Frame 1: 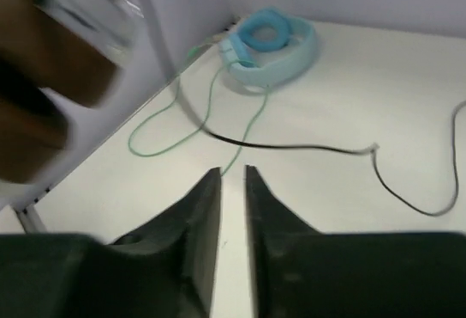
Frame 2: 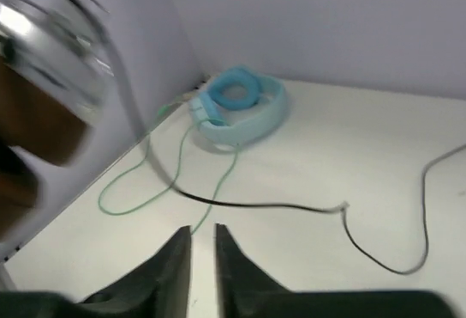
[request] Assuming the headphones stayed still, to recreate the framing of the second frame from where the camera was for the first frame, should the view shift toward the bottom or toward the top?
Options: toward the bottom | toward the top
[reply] toward the top
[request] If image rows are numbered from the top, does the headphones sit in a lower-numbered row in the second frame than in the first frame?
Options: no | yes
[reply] no
